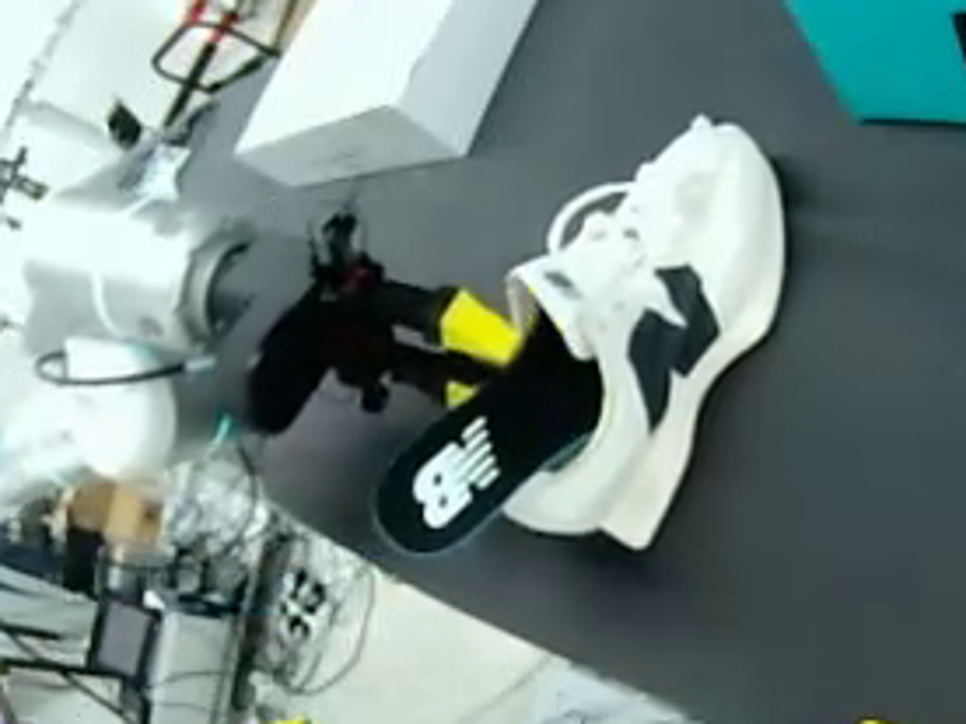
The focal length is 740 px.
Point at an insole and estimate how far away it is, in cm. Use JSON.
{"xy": [533, 410], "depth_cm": 38.8}
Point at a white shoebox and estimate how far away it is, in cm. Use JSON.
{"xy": [386, 78], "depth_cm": 63.0}
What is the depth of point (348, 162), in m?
0.773
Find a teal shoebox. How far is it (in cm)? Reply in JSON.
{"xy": [915, 54], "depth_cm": 35.1}
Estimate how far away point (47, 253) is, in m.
0.396
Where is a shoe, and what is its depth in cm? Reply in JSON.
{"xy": [659, 278], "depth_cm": 41.8}
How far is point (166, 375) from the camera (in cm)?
43.0
